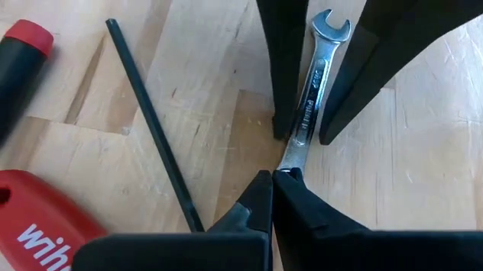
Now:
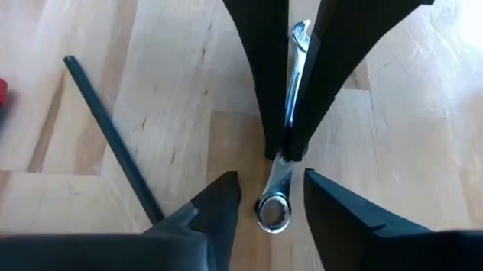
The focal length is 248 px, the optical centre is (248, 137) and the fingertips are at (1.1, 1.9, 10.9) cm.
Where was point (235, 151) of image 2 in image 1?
[257, 130]
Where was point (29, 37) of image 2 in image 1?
out of view
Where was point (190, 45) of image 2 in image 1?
[225, 23]
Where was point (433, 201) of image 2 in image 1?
[444, 206]
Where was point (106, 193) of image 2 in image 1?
[133, 153]
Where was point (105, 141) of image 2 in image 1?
[137, 105]
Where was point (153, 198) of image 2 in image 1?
[176, 164]
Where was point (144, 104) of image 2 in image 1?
[175, 75]
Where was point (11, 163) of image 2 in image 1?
[50, 113]
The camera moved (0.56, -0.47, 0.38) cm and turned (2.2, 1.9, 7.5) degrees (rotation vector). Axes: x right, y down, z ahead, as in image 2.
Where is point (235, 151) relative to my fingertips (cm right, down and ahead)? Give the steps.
Match in image 1: (257, 130)
Lens distortion: small
Corrected for the turn = (257, 130) rotated by (-2.2, -1.9, -7.5) degrees = (248, 139)
Parallax in x = 248 - 235 = 13 px
Pixels from centre = 248 - 248 = 0 px
Depth = (focal length * move right - pixels from centre * move ahead) / parallax = (248 * 0.56 - 0 * 0.38) / 13 = (138.88 - 0) / 13 = 138.88 / 13 = 10.7 cm
Right of the camera = (x - centre x) * depth / focal length = (235 - 248) * 10.7 / 248 = -0.6 cm
Down from the camera = (y - centre y) * depth / focal length = (151 - 137) * 10.7 / 248 = 0.6 cm
From the fingertips = (right, down, depth) - fingertips = (-0.6, 0.6, 10.7) - (1.1, 1.9, 10.9) = (-1.7, -1.3, -0.2) cm
Would the fingertips close on that exact spot? maybe
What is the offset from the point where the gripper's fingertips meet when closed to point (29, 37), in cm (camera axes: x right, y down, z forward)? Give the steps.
Match in image 1: out of view, so can't triangulate
Estimated depth ≈ 10.4 cm
Right of the camera = (x - centre x) * depth / focal length = (29 - 248) * 10.4 / 248 = -9.2 cm
Down from the camera = (y - centre y) * depth / focal length = (37 - 137) * 10.4 / 248 = -4.2 cm
From the fingertips = (right, down, depth) - fingertips = (-9.2, -4.2, 10.4) - (1.1, 1.9, 10.9) = (-10.3, -6.1, -0.5) cm
Would the fingertips close on that exact spot? no
